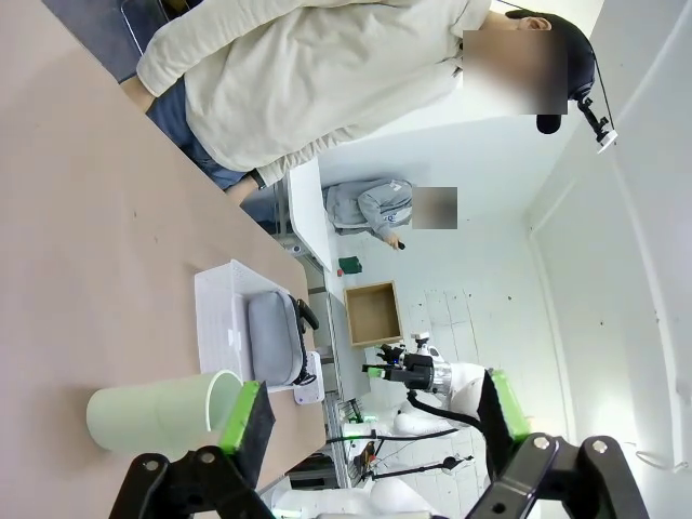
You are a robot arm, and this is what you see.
1. What's the range from the camera to the point at <357, 428>?
A: 4 feet B: 25 feet C: 13 feet D: 7 feet
D
2. Depth-wise, which is further back, the point at <385, 164> or the point at <505, 40>?
A: the point at <385, 164> B: the point at <505, 40>
A
3. I'm trying to figure out if the point at <621, 69> or the point at <27, 372> is closer to the camera. Which?
A: the point at <621, 69> B: the point at <27, 372>
B
4. How far does the camera sit from the point at <641, 23>?
A: 4 feet B: 7 feet
A
5. What's the z-distance of the point at <380, 290> from the camera?
A: 2 feet B: 14 feet C: 4 feet D: 8 feet
D
